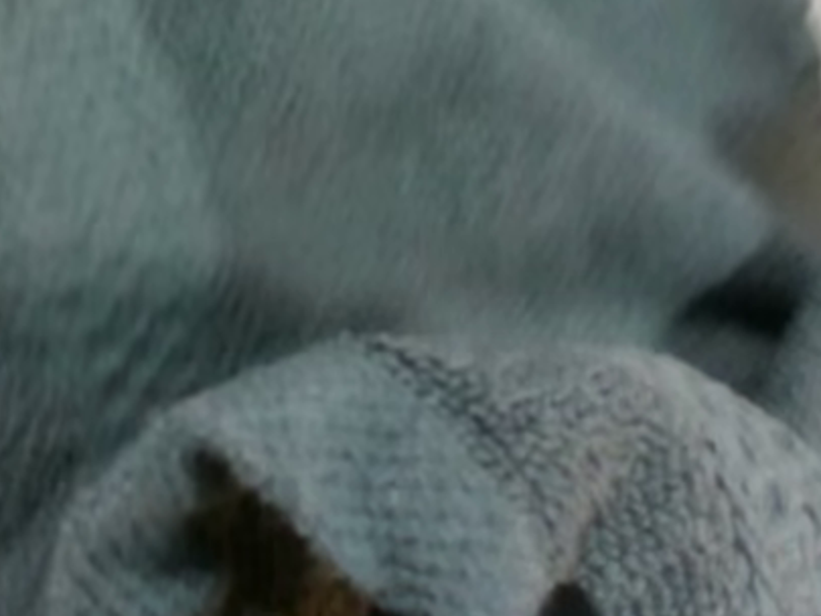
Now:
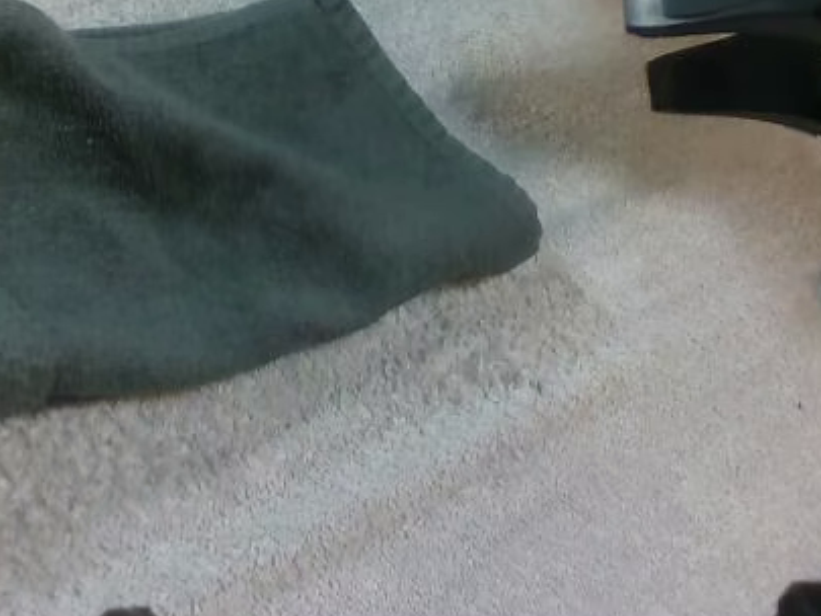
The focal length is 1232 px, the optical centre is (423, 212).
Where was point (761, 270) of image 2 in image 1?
out of view
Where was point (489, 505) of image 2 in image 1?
out of view
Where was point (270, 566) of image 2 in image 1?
out of view
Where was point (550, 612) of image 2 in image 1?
out of view
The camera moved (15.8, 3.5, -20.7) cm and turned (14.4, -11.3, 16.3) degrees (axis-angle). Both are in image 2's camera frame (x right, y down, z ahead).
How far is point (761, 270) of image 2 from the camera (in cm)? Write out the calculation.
Same point in image 1: out of view, so can't triangulate
Depth: about 57.4 cm
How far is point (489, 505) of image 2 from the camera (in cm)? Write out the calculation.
Same point in image 1: out of view, so can't triangulate
Depth: about 42.6 cm
